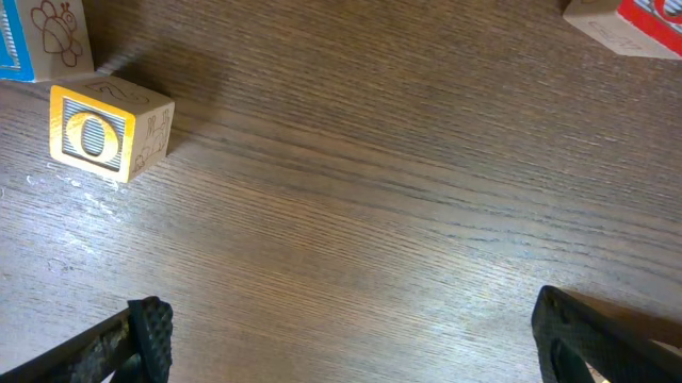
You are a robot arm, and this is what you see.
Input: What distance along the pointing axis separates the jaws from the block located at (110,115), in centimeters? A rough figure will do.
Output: About 5cm.
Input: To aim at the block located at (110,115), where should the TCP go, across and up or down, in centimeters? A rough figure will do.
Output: 8cm left, 4cm up.
